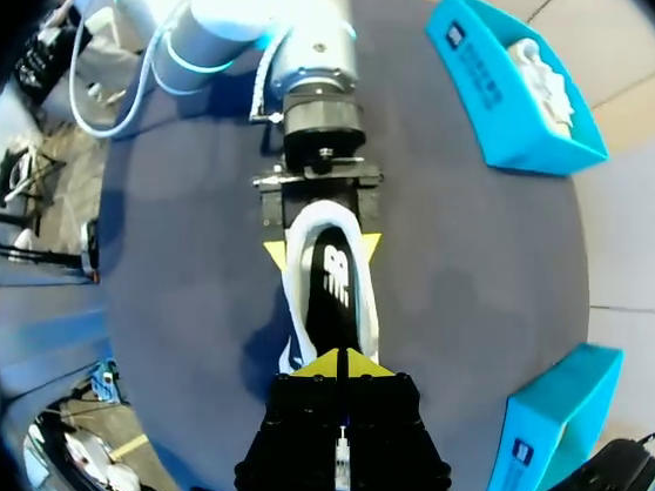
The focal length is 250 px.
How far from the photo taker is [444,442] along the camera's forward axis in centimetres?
27.5

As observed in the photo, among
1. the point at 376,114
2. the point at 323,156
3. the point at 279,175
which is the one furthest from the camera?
the point at 376,114

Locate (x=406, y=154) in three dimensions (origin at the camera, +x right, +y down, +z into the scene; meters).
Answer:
(0.110, -0.130, 0.320)

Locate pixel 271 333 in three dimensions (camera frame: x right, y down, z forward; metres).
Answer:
(-0.069, 0.105, 0.280)

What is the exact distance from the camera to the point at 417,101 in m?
0.333

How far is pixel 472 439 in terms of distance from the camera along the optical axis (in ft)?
0.909

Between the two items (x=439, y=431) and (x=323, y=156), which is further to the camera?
(x=439, y=431)

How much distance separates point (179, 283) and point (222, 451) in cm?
26.2

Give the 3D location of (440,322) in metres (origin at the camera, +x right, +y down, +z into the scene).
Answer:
(0.153, 0.103, 0.297)

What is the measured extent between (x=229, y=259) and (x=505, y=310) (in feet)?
1.346

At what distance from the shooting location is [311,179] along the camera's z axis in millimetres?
235

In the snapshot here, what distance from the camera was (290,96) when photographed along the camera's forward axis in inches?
7.04

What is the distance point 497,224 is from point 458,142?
0.145 m

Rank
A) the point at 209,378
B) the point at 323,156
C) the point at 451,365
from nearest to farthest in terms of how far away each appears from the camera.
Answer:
the point at 323,156, the point at 209,378, the point at 451,365

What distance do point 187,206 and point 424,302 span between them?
0.339m

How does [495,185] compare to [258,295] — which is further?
[495,185]

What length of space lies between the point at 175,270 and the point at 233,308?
0.311 feet

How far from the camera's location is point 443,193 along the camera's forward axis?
0.318m

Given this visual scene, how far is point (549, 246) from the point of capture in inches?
12.92

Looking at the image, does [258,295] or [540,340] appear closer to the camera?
[258,295]

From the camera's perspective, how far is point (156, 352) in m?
0.262

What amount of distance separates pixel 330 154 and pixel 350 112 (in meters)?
0.039

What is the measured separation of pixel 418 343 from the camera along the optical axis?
0.292 m
